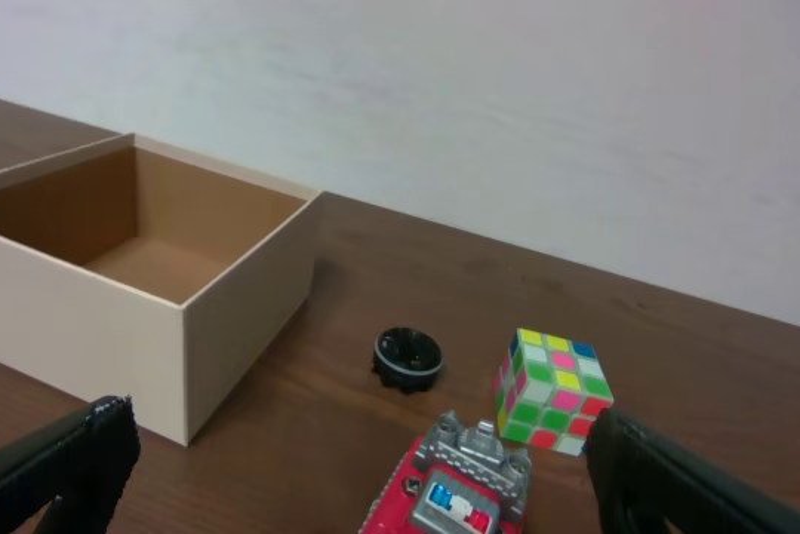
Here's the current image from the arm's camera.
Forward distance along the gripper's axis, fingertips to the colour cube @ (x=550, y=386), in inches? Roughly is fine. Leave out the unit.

7

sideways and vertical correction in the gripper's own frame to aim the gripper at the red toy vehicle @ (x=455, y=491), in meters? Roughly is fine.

0.04 right; 0.11 down

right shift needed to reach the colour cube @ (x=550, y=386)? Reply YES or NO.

YES

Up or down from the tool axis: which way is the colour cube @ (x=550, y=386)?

down

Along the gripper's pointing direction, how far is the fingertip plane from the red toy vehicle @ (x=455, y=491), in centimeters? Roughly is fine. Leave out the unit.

8

